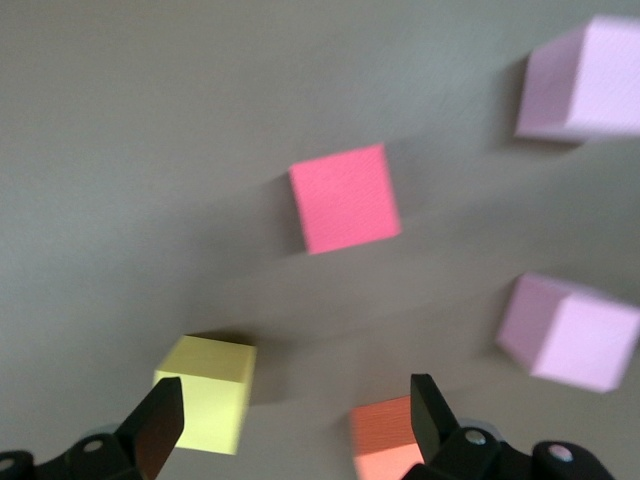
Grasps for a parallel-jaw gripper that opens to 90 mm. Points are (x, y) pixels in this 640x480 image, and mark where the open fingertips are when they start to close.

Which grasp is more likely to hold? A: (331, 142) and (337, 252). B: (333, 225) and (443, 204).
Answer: A

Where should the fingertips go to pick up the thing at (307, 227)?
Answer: [[286, 210], [397, 185]]

